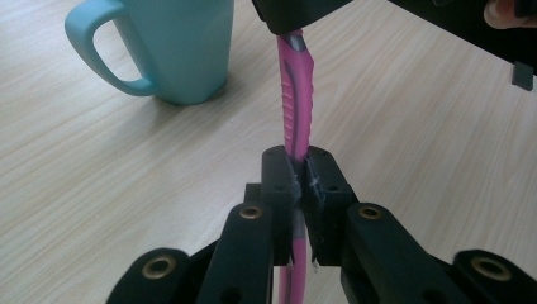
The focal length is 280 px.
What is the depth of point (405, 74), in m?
0.295
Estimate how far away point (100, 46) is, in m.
0.261
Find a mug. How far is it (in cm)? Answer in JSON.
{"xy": [174, 31], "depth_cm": 16.8}
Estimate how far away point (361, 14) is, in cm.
34.3
